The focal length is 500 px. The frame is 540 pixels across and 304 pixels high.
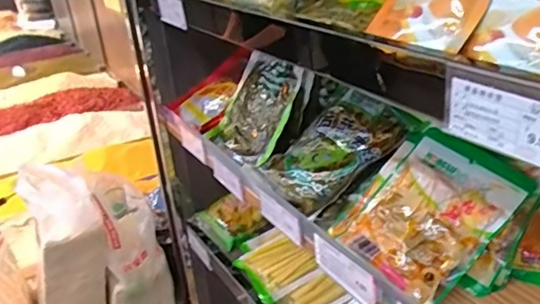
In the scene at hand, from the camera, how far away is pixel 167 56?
3.005 feet

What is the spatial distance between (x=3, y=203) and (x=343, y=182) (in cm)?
137.9

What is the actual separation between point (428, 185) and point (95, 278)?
790mm

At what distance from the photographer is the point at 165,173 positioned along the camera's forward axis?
39.93 inches

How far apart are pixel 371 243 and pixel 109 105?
225.4 centimetres

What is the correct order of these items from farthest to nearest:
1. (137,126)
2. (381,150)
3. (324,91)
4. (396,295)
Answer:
(137,126), (324,91), (381,150), (396,295)

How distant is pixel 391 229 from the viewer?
1.692ft

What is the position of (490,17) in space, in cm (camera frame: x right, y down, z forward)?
(15.1, -9.2, 33.9)

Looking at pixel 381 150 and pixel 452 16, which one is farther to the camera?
pixel 381 150

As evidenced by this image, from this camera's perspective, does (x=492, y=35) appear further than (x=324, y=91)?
No

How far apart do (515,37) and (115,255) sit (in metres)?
0.92

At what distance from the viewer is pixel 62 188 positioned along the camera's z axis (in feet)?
3.31

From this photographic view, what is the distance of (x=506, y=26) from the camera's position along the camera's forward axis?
0.33m

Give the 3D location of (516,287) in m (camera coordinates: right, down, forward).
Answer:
(0.242, 0.133, 0.481)

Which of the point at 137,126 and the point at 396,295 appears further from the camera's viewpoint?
the point at 137,126

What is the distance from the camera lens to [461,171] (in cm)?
51.5

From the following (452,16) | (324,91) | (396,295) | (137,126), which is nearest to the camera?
(452,16)

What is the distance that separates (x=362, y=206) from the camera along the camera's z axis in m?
0.56

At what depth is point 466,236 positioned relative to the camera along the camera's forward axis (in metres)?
0.47

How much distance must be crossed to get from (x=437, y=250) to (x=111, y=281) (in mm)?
794

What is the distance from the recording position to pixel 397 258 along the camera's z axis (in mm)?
493

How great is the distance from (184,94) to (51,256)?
0.42m

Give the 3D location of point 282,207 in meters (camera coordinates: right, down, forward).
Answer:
(0.015, 0.067, 0.602)
